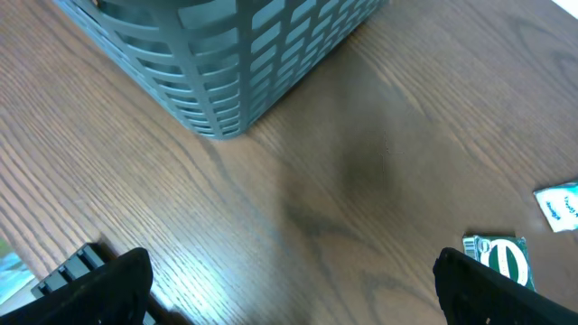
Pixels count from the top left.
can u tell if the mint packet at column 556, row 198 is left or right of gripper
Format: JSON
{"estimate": "right"}
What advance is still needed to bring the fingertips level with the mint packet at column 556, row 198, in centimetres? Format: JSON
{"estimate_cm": 23.2}
